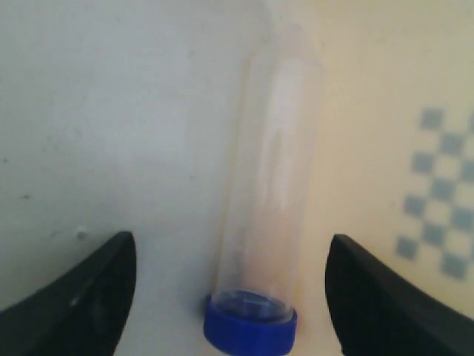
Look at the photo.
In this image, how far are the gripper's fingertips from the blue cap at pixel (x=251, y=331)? Approximately 2.2cm.
